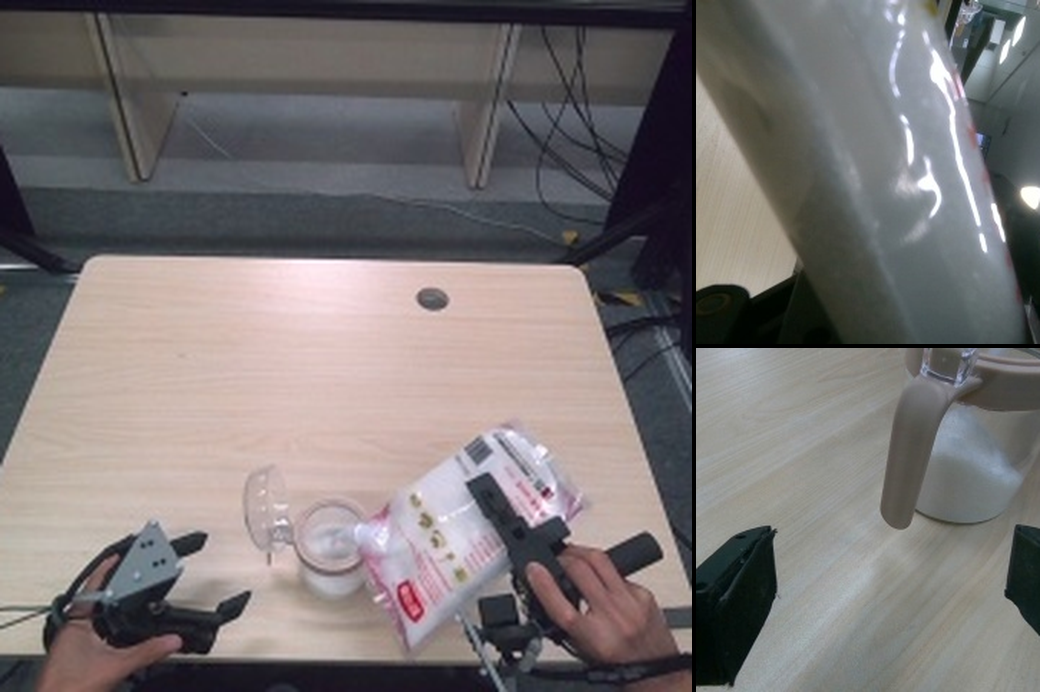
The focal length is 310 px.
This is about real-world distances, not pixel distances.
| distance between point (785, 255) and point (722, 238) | 21.6 cm |
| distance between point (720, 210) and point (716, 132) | 8.2 cm |
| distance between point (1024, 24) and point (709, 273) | 168.1 cm |
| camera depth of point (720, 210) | 31.3 cm |
